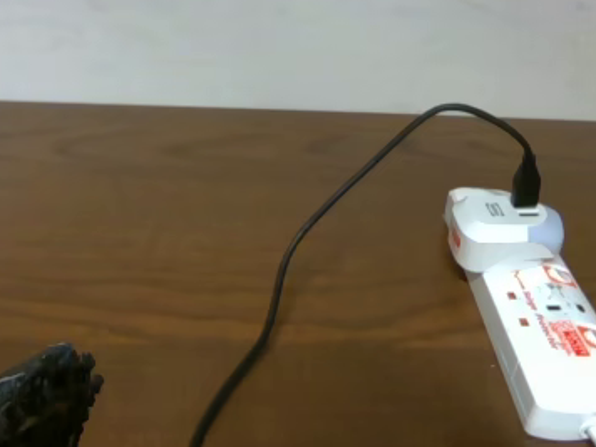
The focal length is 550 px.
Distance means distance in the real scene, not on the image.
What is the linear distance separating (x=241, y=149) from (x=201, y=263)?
178 mm

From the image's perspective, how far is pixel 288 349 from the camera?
0.32 metres

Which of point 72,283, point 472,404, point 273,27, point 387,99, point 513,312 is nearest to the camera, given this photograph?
point 472,404

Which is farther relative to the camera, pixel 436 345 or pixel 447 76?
pixel 447 76

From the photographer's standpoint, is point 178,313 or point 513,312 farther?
point 178,313

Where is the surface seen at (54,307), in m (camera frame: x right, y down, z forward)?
(-0.151, 0.052, 0.355)

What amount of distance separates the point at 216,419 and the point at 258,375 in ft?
0.11

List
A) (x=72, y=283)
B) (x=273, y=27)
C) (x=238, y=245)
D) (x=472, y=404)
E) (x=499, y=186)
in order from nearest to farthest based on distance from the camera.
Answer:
(x=472, y=404)
(x=72, y=283)
(x=238, y=245)
(x=499, y=186)
(x=273, y=27)

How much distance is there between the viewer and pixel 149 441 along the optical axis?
27.5 centimetres

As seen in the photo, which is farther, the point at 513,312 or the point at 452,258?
the point at 452,258

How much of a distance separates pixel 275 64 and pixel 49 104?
257mm

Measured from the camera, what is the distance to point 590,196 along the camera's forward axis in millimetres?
463

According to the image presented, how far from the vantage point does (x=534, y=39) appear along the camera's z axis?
56.0 centimetres

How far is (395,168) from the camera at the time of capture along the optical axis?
0.50 meters

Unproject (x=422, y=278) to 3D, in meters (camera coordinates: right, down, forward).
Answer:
(0.087, 0.038, 0.374)

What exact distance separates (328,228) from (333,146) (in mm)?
144

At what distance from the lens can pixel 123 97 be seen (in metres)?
0.61

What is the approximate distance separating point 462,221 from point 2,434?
0.983ft

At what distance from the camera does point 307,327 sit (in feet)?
1.11

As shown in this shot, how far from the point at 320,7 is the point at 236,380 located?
15.76 inches

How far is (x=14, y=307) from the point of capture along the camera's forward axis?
1.163 ft

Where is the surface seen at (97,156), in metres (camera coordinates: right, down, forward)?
(-0.186, -0.064, 0.524)

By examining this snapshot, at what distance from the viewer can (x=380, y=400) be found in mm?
292
